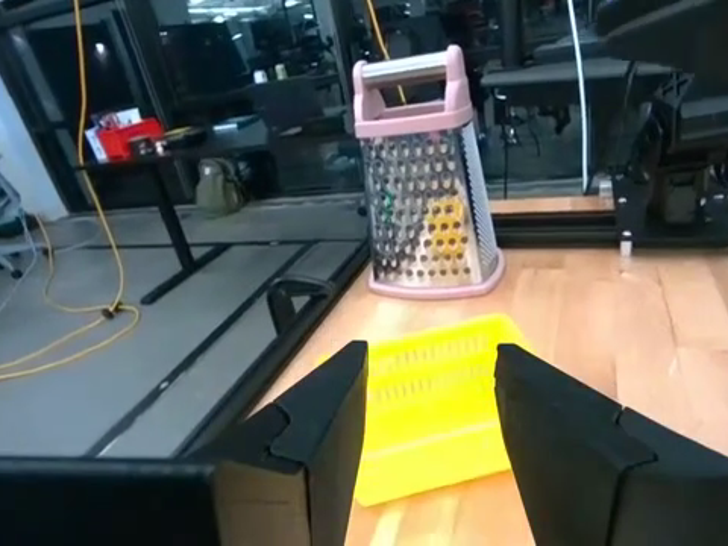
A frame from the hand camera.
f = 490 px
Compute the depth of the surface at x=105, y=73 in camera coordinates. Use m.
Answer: The camera is 3.671 meters from the surface at x=105, y=73.
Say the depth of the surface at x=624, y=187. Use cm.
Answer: Estimated at 64.0 centimeters.
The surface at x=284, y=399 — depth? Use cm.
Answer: Maybe 7.5 centimeters.
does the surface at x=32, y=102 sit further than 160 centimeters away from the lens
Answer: yes
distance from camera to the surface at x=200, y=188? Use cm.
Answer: Maybe 368.1 centimeters.
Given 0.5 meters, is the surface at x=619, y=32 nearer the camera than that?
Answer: yes
